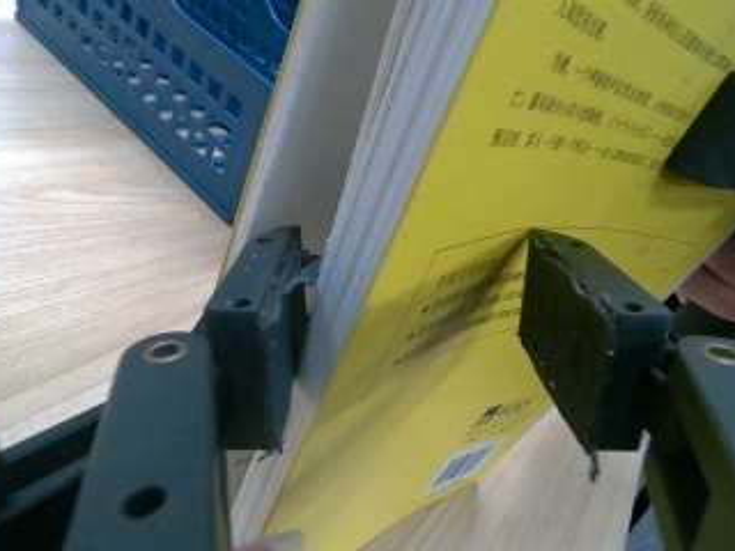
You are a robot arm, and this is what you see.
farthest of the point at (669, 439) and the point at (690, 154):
point at (690, 154)
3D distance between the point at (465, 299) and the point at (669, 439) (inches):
1.7
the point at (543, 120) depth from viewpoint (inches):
3.1
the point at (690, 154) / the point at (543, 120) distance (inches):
2.6
